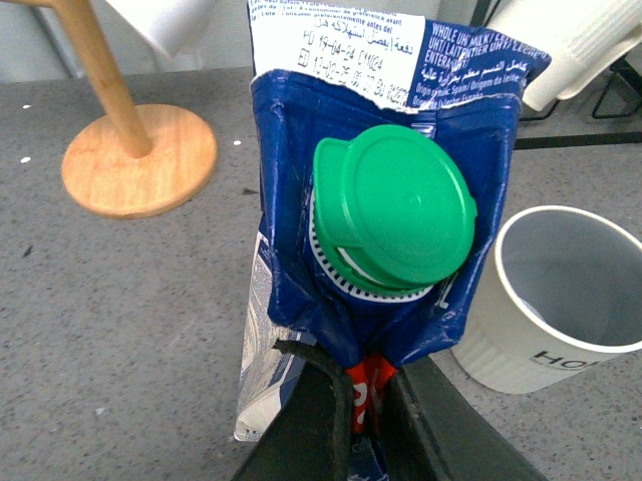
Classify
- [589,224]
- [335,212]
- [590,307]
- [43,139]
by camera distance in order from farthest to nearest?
[43,139], [590,307], [589,224], [335,212]

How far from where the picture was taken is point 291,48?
0.07 meters

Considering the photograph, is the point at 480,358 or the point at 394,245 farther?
the point at 480,358

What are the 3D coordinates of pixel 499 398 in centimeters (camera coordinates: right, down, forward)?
(11.3, 9.5, 25.1)

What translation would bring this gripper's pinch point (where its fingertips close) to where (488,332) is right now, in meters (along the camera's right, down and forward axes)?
(0.079, 0.027, 0.110)

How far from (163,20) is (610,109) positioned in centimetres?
44.9

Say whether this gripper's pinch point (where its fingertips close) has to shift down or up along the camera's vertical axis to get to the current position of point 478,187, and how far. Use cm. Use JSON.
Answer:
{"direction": "up", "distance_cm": 3.0}

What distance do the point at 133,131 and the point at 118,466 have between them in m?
0.24

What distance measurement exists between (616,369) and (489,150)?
27.2 cm

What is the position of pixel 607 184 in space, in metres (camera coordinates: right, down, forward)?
(0.265, -0.057, 0.365)

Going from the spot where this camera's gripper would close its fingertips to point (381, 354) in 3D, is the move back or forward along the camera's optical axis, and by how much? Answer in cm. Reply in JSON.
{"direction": "back", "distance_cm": 2.4}

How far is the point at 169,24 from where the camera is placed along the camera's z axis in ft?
0.83

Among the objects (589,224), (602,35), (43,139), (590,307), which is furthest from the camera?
(43,139)

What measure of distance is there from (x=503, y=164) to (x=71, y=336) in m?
0.28

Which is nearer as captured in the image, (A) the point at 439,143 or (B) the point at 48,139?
(A) the point at 439,143

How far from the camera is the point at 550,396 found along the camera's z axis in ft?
0.83

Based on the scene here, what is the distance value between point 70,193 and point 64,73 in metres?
0.18

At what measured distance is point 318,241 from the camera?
70 mm

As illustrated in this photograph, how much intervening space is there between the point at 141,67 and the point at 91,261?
0.24m

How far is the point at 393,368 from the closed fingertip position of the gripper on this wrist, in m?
0.03

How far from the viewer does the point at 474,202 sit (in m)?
0.07

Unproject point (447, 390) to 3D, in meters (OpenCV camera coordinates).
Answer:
(0.022, 0.025, 0.069)

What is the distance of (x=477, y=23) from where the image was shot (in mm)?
343

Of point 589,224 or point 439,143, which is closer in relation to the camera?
point 439,143

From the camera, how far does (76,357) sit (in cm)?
25.5

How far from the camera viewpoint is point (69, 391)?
243 mm

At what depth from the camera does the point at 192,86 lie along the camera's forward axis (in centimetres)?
42.0
